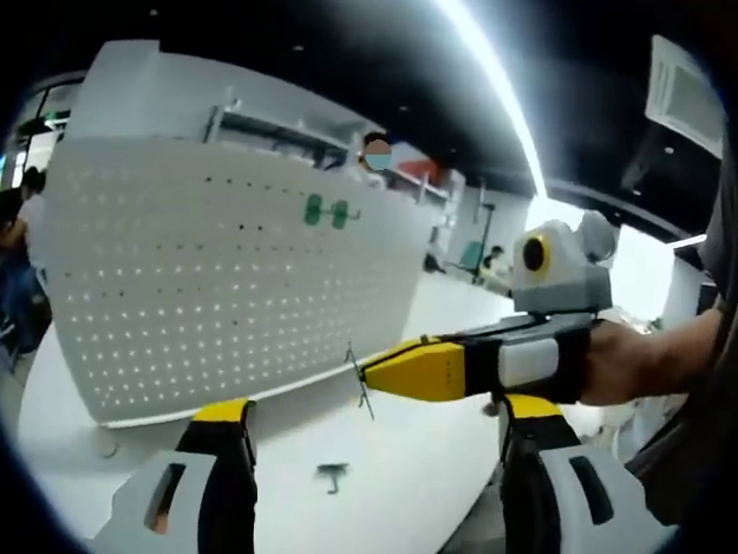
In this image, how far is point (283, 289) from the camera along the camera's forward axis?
349 millimetres

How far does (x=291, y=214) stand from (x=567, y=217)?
207.04 inches

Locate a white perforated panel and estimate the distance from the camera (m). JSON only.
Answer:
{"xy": [217, 273], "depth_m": 0.267}

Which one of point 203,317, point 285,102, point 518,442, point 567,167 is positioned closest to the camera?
point 518,442

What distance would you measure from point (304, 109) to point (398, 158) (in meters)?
1.777

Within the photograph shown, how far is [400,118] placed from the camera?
10.473 ft

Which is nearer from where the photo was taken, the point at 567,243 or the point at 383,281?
the point at 567,243

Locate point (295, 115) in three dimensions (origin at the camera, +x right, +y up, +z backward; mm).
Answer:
(-867, 1904, -2422)

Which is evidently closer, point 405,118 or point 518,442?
point 518,442

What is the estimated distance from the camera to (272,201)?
292 mm

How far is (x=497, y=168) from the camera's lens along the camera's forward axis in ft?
13.192

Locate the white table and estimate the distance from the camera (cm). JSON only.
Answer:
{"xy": [406, 490], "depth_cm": 24.6}

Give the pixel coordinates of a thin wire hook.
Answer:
(364,391)

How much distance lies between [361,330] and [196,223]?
0.383m

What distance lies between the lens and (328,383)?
1.509 feet

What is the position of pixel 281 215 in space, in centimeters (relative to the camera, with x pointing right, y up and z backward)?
(-11.5, 8.1, -30.9)

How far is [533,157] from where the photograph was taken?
9.232 feet

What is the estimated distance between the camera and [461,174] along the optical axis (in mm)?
4650

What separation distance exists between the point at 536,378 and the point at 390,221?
0.415 meters

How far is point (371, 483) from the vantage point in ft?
0.831
